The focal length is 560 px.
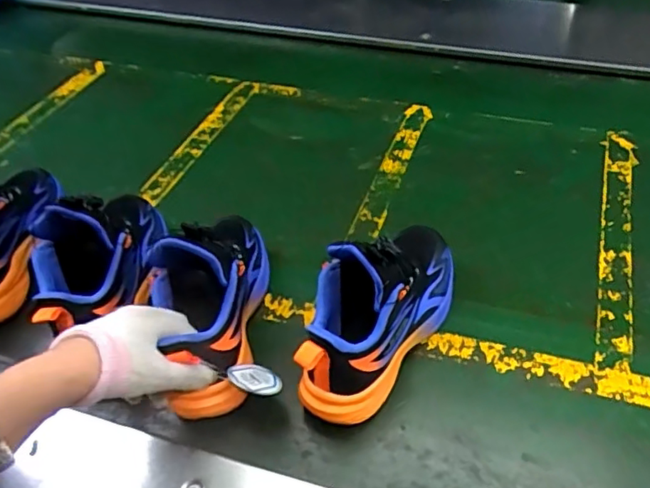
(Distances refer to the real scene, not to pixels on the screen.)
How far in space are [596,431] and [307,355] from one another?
0.896 ft

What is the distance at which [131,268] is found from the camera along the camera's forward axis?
23.98 inches

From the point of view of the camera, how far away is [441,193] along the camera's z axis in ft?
2.45

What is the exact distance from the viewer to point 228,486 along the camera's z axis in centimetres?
46.7

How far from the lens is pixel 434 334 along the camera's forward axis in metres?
0.57

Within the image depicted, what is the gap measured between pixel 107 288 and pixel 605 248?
54.5 centimetres

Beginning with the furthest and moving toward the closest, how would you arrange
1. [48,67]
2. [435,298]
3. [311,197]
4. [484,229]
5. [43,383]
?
[48,67] > [311,197] > [484,229] > [435,298] > [43,383]

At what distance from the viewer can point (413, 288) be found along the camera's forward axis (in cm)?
53.5

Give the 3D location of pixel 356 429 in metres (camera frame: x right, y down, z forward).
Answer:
(0.030, 0.171, 0.510)

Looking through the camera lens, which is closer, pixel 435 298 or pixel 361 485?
pixel 361 485

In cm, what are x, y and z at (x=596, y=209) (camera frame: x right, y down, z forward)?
(34.7, -4.5, 68.1)

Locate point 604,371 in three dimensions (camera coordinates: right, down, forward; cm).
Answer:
(27.5, 12.6, 52.2)

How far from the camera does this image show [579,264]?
2.030 feet

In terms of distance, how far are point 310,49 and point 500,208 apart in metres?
0.59

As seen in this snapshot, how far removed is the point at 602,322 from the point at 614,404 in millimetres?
96

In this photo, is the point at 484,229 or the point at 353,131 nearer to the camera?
the point at 484,229

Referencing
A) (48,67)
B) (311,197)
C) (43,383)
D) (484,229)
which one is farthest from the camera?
(48,67)

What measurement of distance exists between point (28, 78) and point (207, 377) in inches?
39.53

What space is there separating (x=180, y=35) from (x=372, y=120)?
59.6cm

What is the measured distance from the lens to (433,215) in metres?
0.72

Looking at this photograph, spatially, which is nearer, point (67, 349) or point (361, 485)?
point (67, 349)

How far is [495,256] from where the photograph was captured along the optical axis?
2.154 ft

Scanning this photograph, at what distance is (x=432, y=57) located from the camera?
1007mm
